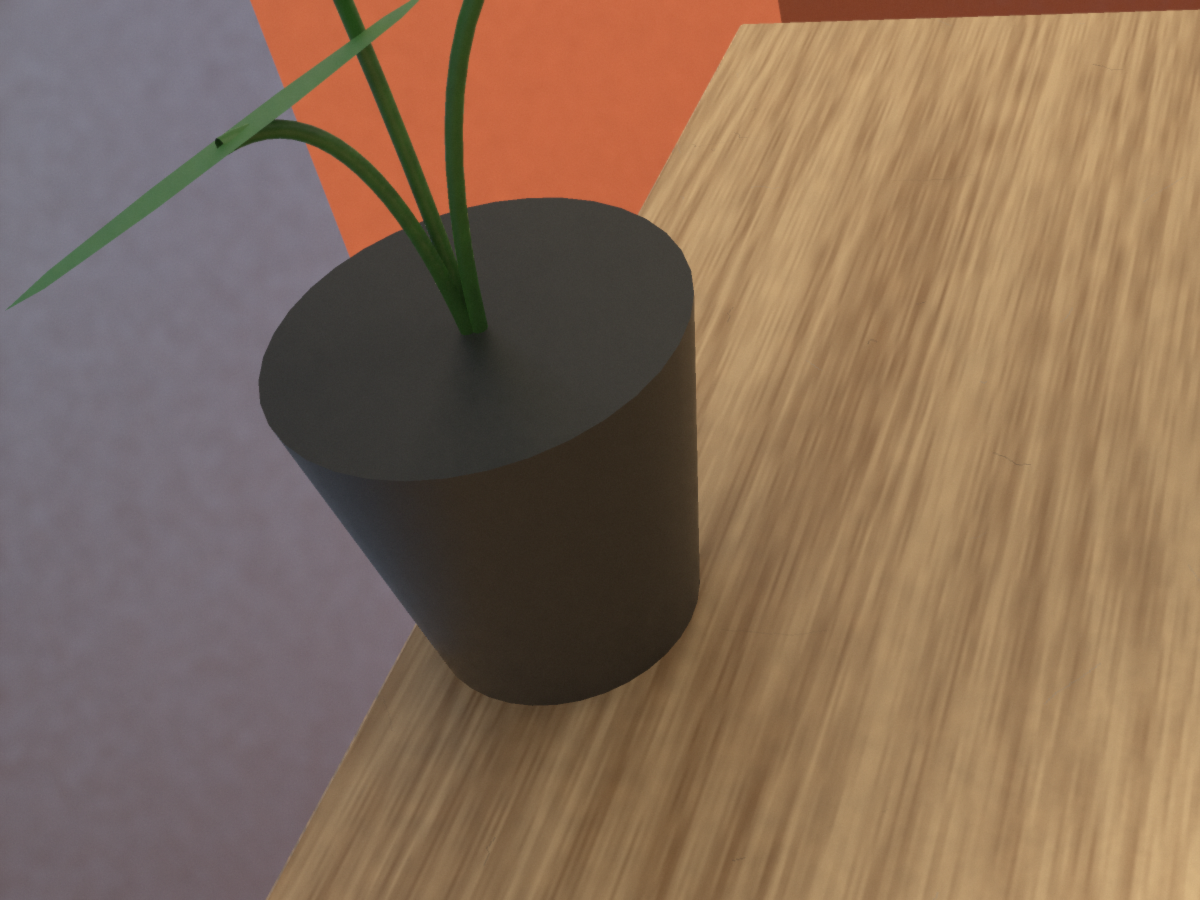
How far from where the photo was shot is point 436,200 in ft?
6.907

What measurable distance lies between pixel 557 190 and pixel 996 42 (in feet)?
4.757

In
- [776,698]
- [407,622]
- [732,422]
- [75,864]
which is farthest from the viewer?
[407,622]

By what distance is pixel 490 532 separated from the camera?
0.375 metres

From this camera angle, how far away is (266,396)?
1.301 ft

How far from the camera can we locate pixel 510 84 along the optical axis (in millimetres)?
2293

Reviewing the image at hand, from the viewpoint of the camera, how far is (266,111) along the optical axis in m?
0.334

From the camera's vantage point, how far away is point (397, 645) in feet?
3.142

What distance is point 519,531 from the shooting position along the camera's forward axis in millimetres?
376

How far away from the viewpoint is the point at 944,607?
1.410 feet

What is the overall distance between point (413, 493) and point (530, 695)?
0.292 ft

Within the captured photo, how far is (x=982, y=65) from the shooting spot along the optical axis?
0.623 metres

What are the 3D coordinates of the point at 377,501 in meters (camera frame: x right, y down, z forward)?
(-0.050, 0.012, 0.372)

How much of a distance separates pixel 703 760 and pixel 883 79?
1.057 feet

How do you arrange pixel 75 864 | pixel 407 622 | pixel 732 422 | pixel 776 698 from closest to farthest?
pixel 776 698
pixel 732 422
pixel 75 864
pixel 407 622

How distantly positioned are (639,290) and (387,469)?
0.251 feet

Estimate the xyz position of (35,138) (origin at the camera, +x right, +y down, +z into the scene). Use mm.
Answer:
(-225, -124, 660)

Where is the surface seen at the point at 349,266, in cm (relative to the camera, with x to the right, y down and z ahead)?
(-6.5, -4.8, 43.2)

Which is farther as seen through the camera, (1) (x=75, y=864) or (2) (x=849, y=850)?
(1) (x=75, y=864)

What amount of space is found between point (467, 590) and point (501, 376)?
5.3 cm

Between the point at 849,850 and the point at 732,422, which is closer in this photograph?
the point at 849,850

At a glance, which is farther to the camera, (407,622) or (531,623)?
(407,622)

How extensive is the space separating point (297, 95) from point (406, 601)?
143mm
